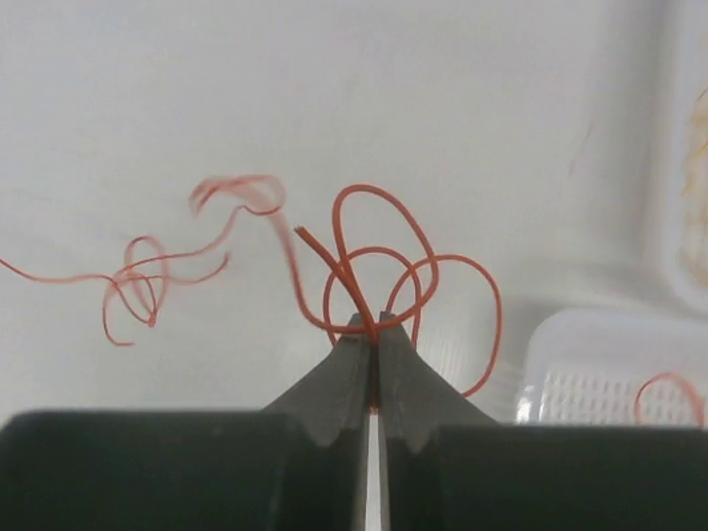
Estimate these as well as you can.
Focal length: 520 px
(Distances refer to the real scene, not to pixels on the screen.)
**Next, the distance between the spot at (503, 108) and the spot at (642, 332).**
About 23.8 centimetres.

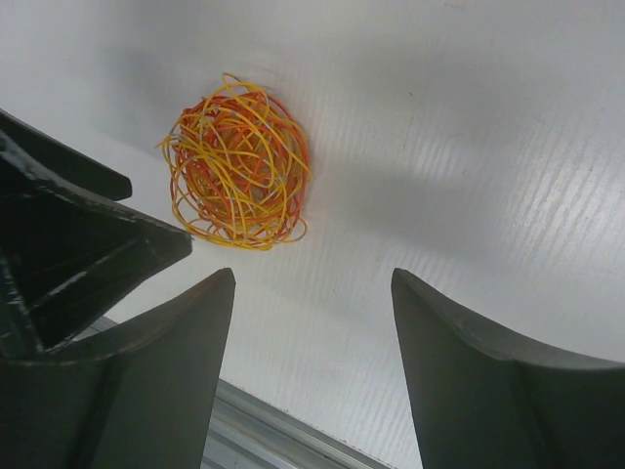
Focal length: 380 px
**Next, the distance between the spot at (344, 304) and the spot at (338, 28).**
About 15.7 centimetres.

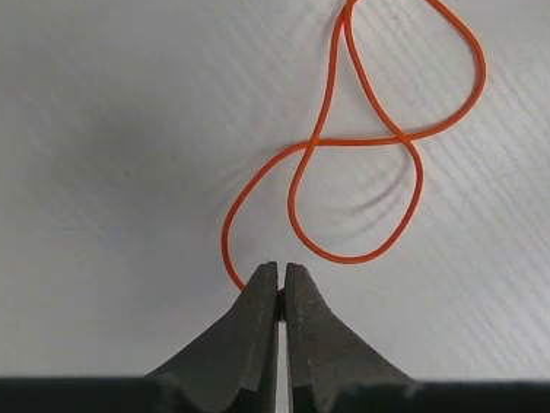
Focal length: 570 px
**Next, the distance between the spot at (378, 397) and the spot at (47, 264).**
About 16.0 centimetres.

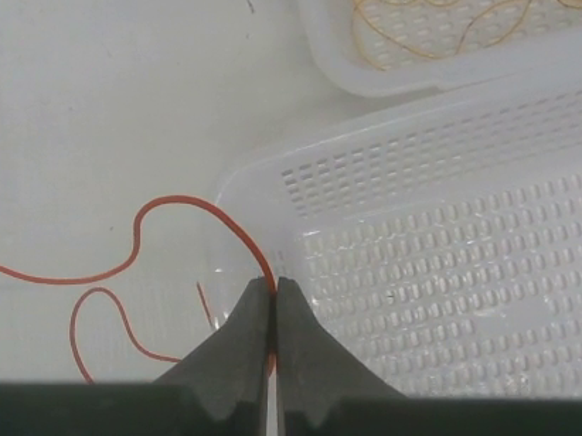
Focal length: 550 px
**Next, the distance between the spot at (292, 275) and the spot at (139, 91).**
About 18.6 centimetres.

